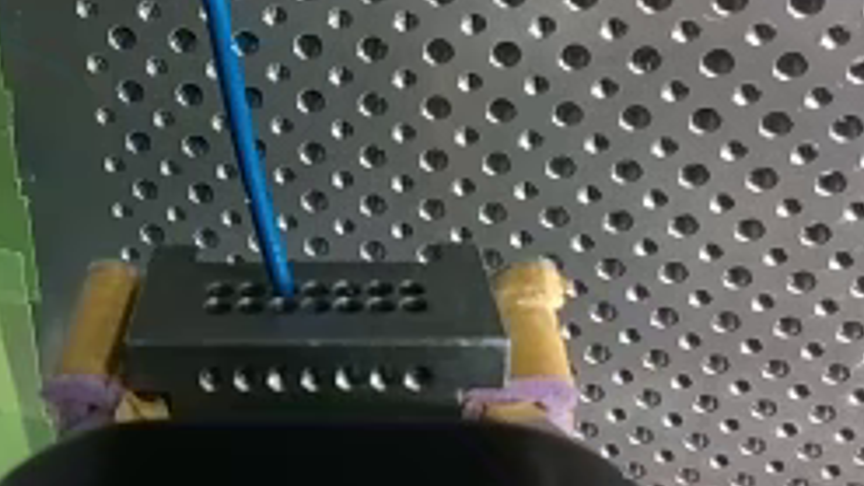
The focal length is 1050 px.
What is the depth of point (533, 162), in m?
0.34
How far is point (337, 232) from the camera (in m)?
0.36
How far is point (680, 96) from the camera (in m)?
0.32
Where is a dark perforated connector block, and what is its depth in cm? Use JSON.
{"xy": [386, 340], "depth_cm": 11.0}
